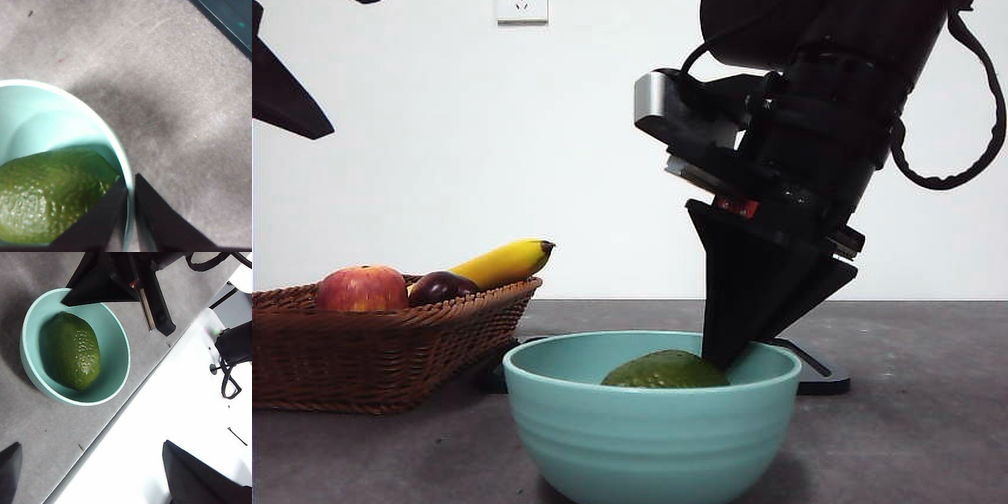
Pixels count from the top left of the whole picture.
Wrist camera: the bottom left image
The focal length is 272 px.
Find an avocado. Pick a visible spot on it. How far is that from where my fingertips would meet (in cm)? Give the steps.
Where the fingertips would meet: at (95, 448), depth ≈ 12.3 cm
Avocado: at (71, 350), depth ≈ 26.5 cm
Ahead = object depth − fingertip depth = 26.5 − 12.3 = 14.2 cm
Right of the fingertips ≈ -2.2 cm
Down from the fingertips ≈ -6.1 cm
Straight-line distance = √(ahead² + right² + down²) = √(14.2² + (-2.2)² + (-6.1)²) = 15.6 cm
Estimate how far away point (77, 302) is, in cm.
28.4
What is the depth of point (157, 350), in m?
0.40
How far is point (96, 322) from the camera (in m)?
0.31
